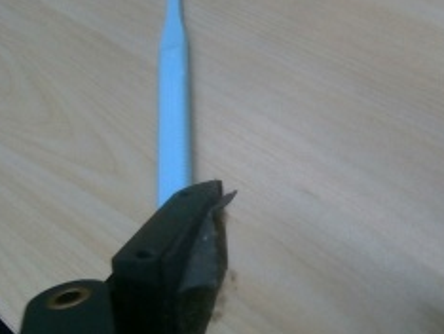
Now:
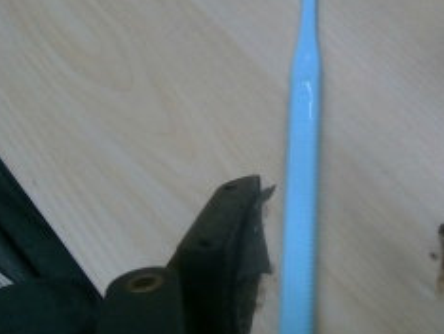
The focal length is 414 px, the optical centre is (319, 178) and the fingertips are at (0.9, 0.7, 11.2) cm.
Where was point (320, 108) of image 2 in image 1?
[186, 71]
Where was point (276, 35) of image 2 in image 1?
[146, 26]
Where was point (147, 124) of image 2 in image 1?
[22, 117]
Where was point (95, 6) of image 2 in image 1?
out of view
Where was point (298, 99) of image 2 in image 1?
[165, 64]
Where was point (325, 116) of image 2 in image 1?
[192, 78]
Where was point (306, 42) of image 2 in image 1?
[171, 24]
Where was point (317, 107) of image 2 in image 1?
[183, 69]
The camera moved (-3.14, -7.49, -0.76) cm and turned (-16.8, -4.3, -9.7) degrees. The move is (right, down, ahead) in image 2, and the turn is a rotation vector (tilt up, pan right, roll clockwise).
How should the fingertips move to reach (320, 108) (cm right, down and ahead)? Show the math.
Match in image 1: (186, 71)
Lens distortion: small
With the camera's turn undone = (186, 71) rotated by (16.8, 4.3, 9.7) degrees = (237, -91)
Parallax in y = -91 − 108 = -199 px
Pixels from centre = -91 − 178 = -269 px
Depth = (focal length × move down − pixels from centre × move ahead) / parallax = (414 × (-7.49) − (-269) × (-0.76)) / (-199) = (-3100.86 − 204.44) / (-199) = -3305.3 / (-199) = 16.6 cm
Right of the camera = (x − centre x) × depth / focal length = (320 − 319) × 16.6 / 414 = 0.0 cm
Down from the camera = (y − centre y) × depth / focal length = (108 − 178) × 16.6 / 414 = -2.8 cm
From the fingertips = (right, down, depth) − fingertips = (0.0, -2.8, 16.6) − (0.9, 0.7, 11.2) = (-0.9, -3.5, 5.4) cm
Between the fingers? no
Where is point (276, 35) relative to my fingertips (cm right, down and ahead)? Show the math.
Match in image 1: (146, 26)
Lens distortion: small
With the camera's turn undone = (146, 26) rotated by (16.8, 4.3, 9.7) degrees = (197, -157)
Parallax in y = -157 − 35 = -192 px
Pixels from centre = -157 − 178 = -335 px
Depth = (focal length × move down − pixels from centre × move ahead) / parallax = (414 × (-7.49) − (-335) × (-0.76)) / (-192) = (-3100.86 − 254.6) / (-192) = -3355.46 / (-192) = 17.5 cm
Right of the camera = (x − centre x) × depth / focal length = (276 − 319) × 17.5 / 414 = -1.8 cm
Down from the camera = (y − centre y) × depth / focal length = (35 − 178) × 17.5 / 414 = -6.0 cm
From the fingertips = (right, down, depth) − fingertips = (-1.8, -6.0, 17.5) − (0.9, 0.7, 11.2) = (-2.7, -6.7, 6.3) cm
Between the fingers? no
